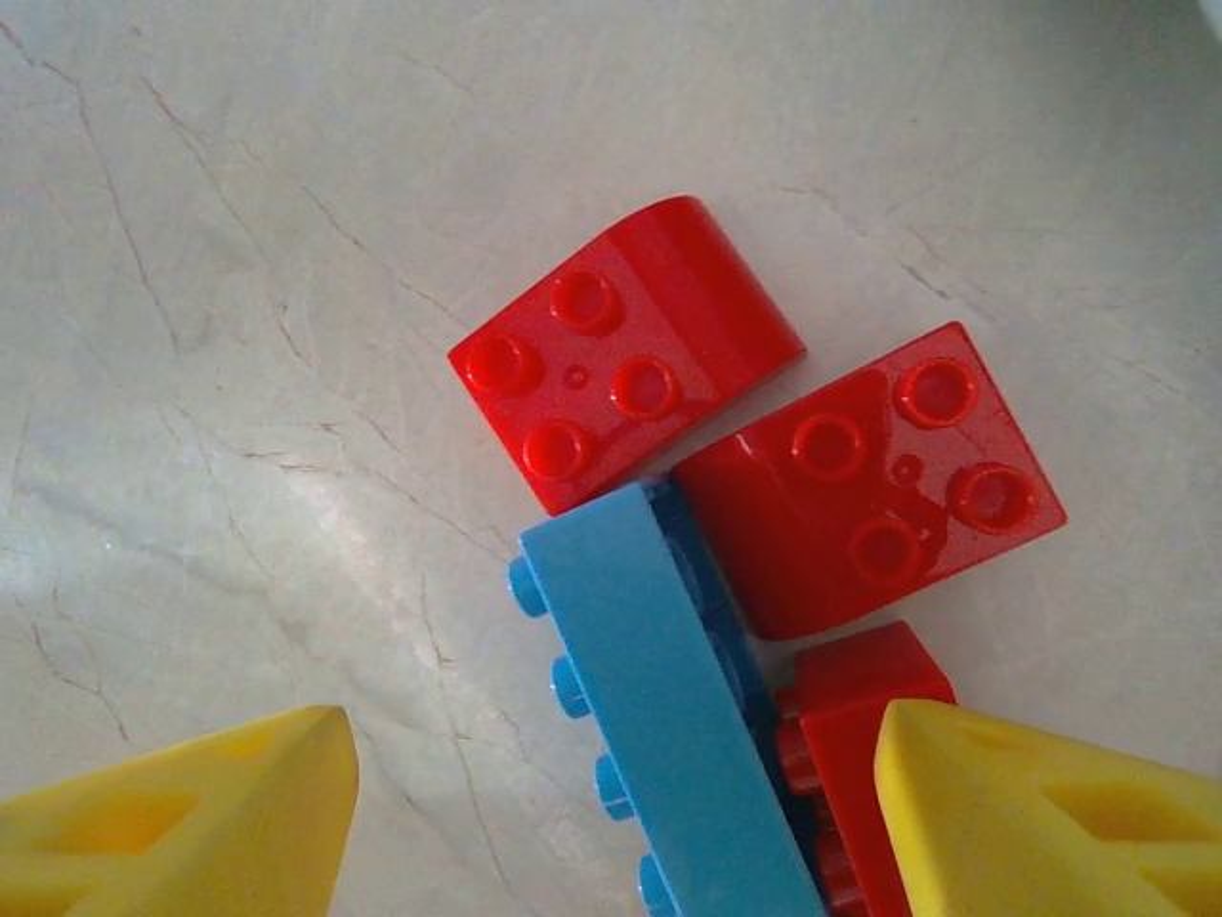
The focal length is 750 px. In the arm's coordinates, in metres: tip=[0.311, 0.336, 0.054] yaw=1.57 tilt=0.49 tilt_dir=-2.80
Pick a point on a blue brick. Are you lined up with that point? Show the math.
Blue brick: pixel (659, 663)
Spot straight below the gripper: (624, 721)
Offset right in the image ≈ 0.004 m
Offset up in the image ≈ 0.008 m
Image right, in the arm's axes = (cos(yaw), sin(yaw)) = (cos(1.57), sin(1.57)) = (0.001, 1.000)
Image up, in the arm's axes = (-sin(yaw), cos(yaw)) = (-1.000, 0.001)
Move = offset right × image right + offset up × image up = 0.004 × (0.001, 1.000) + 0.008 × (-1.000, 0.001) = (-0.008, 0.004) m
Target = tip + move = (0.311, 0.336) + (-0.008, 0.004) = (0.303, 0.340) m
Length of the move = √((-0.008)² + 0.004²) = 0.009 m
Lined up (within 0.02 m)? 0.009 < 0.02, so yes
